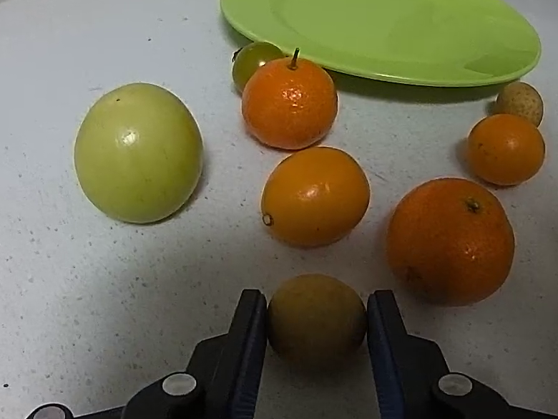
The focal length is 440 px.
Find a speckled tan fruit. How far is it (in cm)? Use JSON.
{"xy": [520, 104], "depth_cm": 19.9}
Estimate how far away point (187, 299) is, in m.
0.135
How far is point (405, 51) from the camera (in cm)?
25.4
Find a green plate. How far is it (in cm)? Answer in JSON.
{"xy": [379, 20], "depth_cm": 28.4}
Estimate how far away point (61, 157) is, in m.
0.177
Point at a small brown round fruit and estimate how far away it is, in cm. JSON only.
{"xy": [316, 324], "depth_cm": 10.7}
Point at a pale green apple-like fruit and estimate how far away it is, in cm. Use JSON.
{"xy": [139, 152], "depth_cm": 13.2}
